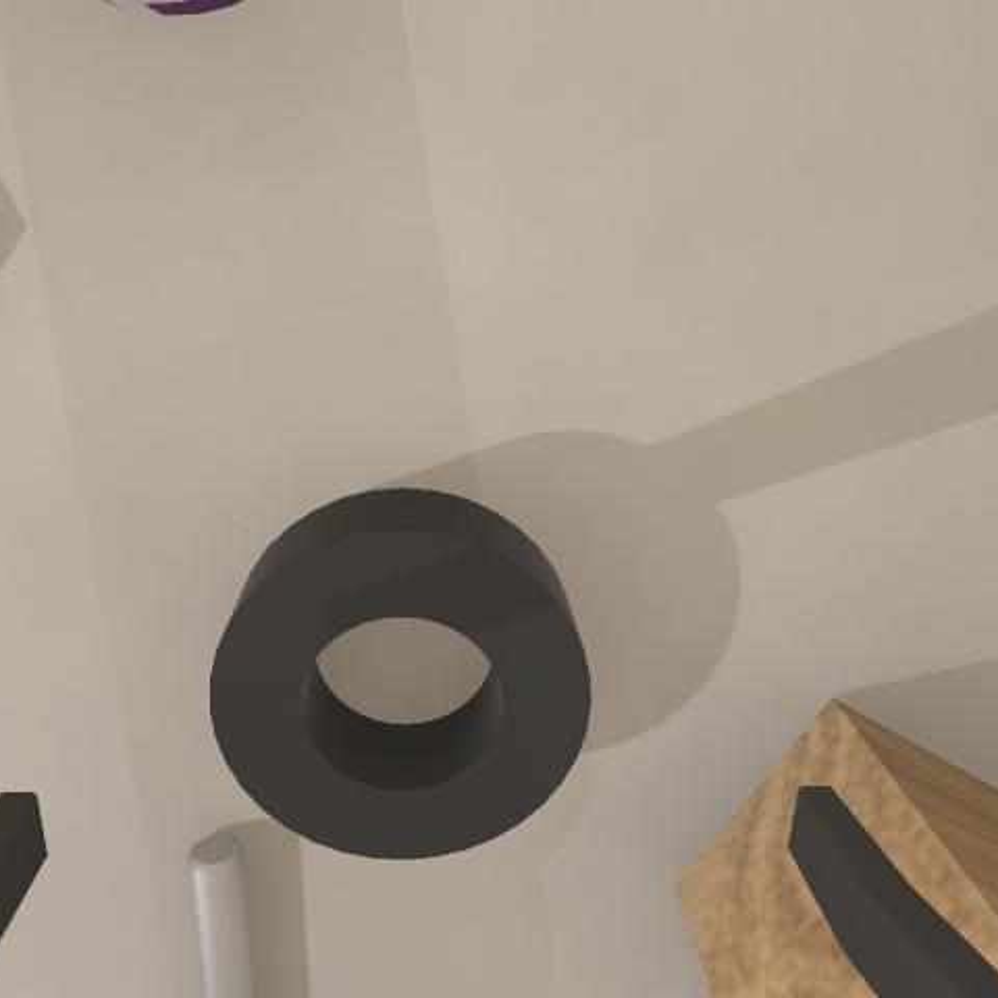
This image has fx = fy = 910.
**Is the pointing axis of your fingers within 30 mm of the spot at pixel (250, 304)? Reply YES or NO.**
NO

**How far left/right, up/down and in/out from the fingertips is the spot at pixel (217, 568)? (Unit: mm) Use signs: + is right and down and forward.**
(-35, -16, 46)

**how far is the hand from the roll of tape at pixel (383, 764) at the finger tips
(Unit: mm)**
38

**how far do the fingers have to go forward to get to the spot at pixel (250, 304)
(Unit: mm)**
47

